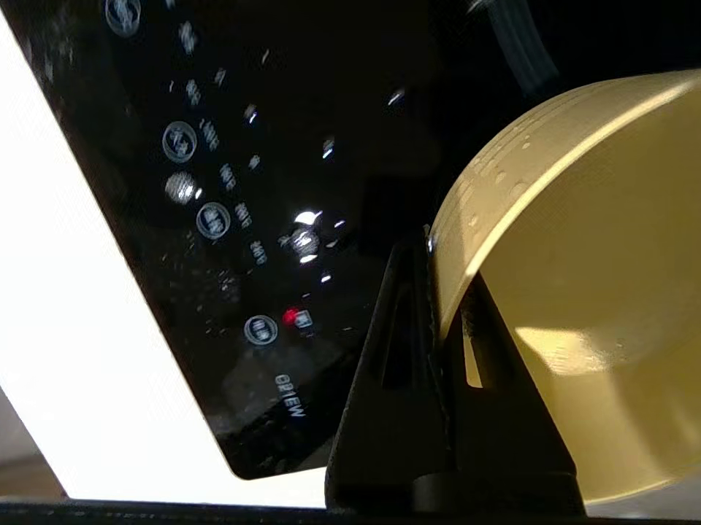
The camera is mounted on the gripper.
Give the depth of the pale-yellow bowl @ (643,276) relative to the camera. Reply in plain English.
The camera sees the pale-yellow bowl @ (643,276) at a depth of 6.2 inches.
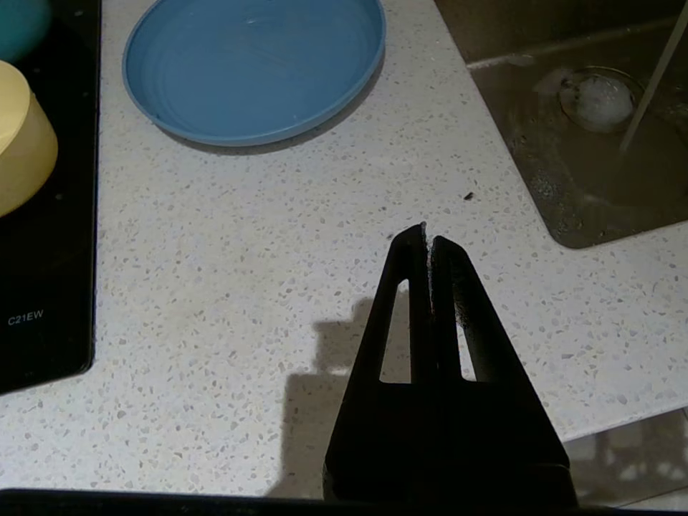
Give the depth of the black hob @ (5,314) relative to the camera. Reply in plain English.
The camera sees the black hob @ (5,314) at a depth of 11.8 inches.
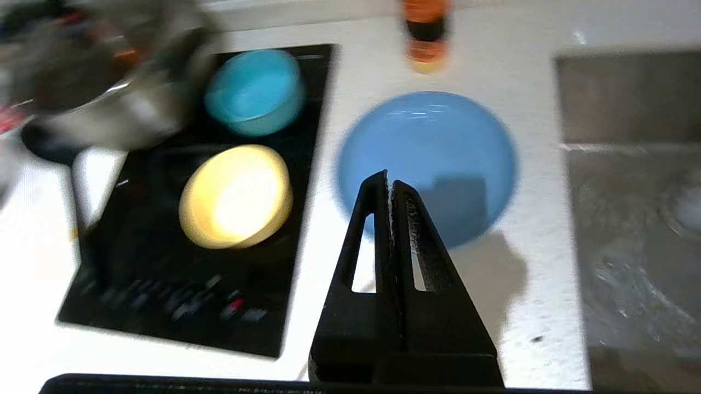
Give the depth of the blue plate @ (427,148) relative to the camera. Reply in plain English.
The camera sees the blue plate @ (427,148) at a depth of 16.7 inches.
